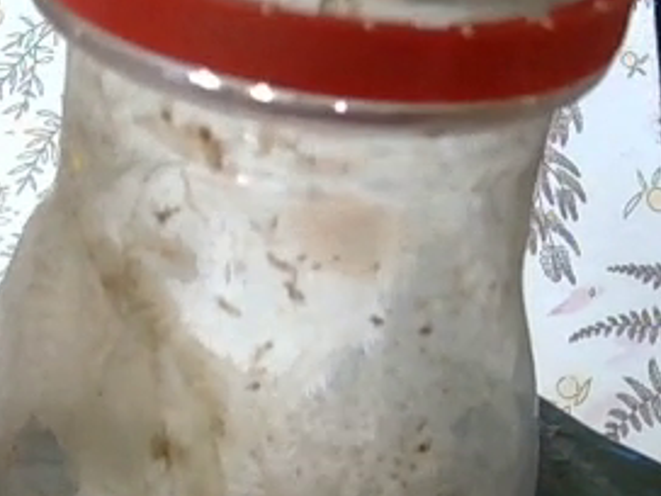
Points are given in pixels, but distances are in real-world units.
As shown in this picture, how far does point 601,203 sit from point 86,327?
28.6 centimetres

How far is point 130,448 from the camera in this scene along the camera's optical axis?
0.243 ft

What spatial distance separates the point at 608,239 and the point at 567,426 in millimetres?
233

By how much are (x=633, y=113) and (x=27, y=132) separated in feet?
0.702

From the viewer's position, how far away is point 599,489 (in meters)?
0.094

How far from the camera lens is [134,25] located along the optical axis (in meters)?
0.060

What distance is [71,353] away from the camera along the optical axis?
76mm

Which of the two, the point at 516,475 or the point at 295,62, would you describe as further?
the point at 516,475

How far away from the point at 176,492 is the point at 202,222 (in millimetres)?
22

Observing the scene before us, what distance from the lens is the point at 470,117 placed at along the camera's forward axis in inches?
2.49

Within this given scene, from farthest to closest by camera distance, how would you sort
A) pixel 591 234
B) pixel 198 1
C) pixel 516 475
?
pixel 591 234 → pixel 516 475 → pixel 198 1

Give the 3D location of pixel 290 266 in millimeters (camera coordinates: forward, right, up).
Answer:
(69, -3, -1)

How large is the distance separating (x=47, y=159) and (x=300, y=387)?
0.279m

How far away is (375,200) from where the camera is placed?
6.7 centimetres

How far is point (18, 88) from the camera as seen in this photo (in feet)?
1.104

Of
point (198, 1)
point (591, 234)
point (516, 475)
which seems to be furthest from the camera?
point (591, 234)

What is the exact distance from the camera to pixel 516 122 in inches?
2.61

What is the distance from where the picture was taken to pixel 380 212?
0.221 feet

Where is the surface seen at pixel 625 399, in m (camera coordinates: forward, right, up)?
(0.322, 0.096, -0.050)

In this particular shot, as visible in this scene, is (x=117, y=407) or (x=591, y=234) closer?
(x=117, y=407)

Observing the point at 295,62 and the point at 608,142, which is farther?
the point at 608,142

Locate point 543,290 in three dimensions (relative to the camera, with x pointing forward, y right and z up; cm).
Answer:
(32.9, 7.1, -1.4)

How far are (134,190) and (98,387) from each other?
0.67 inches
